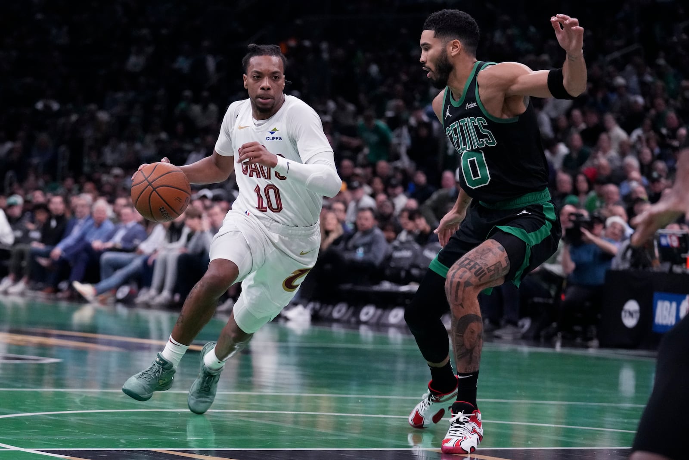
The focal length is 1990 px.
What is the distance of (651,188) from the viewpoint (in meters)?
26.0

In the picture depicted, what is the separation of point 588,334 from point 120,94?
27.1m

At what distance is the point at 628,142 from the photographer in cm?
2877

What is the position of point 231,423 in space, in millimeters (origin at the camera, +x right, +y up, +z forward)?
(-655, -1124, 11553)

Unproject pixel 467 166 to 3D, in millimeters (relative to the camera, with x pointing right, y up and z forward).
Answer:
(698, 360, 11313)

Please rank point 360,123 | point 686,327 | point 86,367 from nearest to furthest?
1. point 686,327
2. point 86,367
3. point 360,123

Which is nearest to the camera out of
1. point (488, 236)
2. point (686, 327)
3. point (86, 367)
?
point (686, 327)

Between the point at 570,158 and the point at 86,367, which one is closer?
the point at 86,367

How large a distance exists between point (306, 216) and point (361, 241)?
16.0 metres

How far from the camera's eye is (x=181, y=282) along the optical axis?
103 ft

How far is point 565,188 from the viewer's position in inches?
1076

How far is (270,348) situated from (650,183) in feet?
24.7

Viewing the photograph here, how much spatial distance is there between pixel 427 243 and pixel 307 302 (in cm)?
245

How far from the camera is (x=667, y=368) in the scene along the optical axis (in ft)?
19.9

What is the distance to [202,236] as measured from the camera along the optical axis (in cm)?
3058

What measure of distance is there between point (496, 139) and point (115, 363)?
6.66 meters

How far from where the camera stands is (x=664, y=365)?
6.10 m

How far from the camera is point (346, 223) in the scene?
30227mm

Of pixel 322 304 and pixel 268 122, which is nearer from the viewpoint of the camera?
pixel 268 122

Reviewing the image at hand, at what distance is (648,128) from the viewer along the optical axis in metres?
29.1

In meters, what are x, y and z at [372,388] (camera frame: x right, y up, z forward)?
(0.22, -1.23, 15.51)

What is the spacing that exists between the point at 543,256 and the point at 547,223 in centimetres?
19
